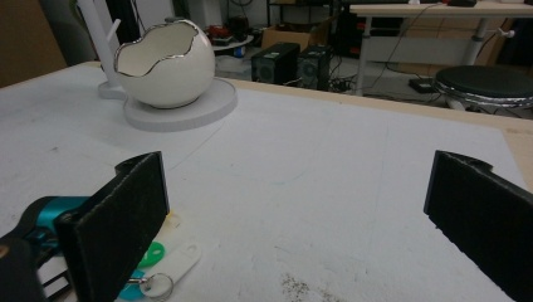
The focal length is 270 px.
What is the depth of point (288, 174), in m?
0.276
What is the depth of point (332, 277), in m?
0.184
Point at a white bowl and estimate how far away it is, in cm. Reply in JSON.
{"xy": [164, 63], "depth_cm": 32.0}
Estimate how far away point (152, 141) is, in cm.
33.7
